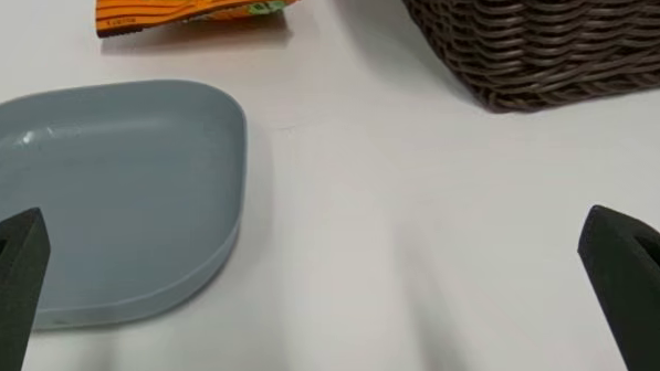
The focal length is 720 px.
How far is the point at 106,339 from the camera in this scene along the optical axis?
234 millimetres

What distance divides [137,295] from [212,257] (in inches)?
1.24

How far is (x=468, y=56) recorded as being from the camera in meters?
0.324

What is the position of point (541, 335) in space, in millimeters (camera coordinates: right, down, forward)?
(66, 48, 227)

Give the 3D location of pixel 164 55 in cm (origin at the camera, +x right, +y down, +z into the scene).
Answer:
(-9.2, -7.1, 39.5)

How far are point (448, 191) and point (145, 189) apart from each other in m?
0.125

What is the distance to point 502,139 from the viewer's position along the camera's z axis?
31.3 cm

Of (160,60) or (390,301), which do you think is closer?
(390,301)

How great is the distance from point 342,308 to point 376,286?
0.015m

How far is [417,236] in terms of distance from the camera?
267 mm

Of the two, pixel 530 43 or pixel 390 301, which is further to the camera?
pixel 530 43

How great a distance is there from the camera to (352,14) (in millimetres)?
419

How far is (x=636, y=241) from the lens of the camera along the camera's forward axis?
113 mm

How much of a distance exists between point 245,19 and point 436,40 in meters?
0.123

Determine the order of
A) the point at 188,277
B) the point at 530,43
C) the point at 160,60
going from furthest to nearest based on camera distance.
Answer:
the point at 160,60
the point at 530,43
the point at 188,277

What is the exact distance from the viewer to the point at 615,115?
323 mm

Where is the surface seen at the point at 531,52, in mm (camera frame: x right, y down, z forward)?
(83, -54, 312)

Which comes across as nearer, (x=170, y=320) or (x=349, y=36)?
(x=170, y=320)

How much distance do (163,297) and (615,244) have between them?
158 millimetres

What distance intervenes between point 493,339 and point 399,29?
8.58 inches

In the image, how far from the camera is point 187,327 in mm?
236

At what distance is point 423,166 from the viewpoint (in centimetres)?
30.1

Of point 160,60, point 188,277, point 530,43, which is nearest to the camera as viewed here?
point 188,277
